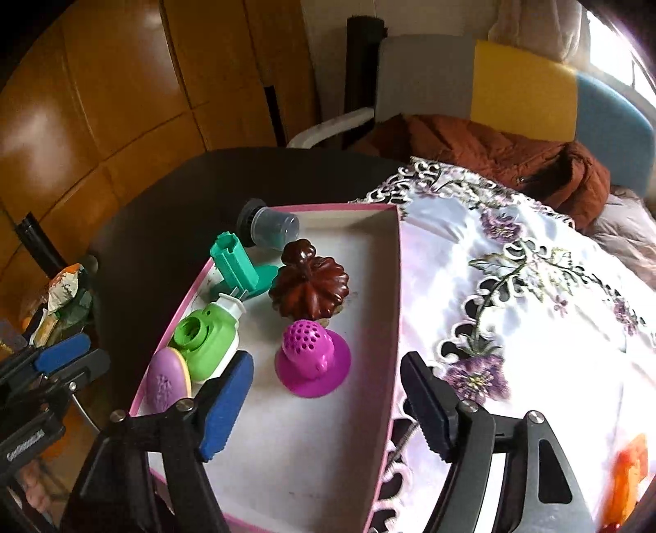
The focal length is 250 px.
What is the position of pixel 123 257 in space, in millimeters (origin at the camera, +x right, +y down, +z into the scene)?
(-385, -56, 361)

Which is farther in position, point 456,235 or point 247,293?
point 456,235

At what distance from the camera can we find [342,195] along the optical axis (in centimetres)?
33.9

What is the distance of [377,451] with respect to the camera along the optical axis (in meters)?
0.132

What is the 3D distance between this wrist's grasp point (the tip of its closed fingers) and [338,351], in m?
0.058

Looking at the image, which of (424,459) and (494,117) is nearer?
(424,459)

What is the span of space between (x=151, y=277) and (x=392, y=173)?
39.9 cm

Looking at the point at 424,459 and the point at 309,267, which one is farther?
the point at 309,267

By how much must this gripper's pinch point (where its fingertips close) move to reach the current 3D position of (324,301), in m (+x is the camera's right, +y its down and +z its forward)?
(-0.002, -0.025, 0.053)

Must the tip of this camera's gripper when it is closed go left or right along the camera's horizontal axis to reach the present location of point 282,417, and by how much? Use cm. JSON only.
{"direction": "left", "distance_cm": 3.2}

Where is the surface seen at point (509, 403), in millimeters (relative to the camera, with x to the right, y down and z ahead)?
(137, 87, 136)

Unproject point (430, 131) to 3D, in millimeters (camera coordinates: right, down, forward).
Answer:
(283, -423, 551)

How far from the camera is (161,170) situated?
70.1 cm

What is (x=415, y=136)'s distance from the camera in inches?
22.02

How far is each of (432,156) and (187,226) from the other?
543mm

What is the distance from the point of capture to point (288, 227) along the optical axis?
24.5cm

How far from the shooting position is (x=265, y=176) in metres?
0.433

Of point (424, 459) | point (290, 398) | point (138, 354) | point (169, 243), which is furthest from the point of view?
point (169, 243)

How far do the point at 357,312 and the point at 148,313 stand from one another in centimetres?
24.9

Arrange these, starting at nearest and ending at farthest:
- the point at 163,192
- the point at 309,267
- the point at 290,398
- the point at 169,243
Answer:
the point at 290,398 → the point at 309,267 → the point at 169,243 → the point at 163,192

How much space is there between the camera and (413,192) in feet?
1.051

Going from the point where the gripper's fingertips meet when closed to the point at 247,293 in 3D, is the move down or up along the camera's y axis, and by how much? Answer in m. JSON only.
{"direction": "up", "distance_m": 0.030}

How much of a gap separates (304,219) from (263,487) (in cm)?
26.7

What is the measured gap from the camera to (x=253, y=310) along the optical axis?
227 mm

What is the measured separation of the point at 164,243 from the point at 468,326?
0.430m

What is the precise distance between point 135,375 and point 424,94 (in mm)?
1044

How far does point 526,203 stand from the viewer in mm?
286
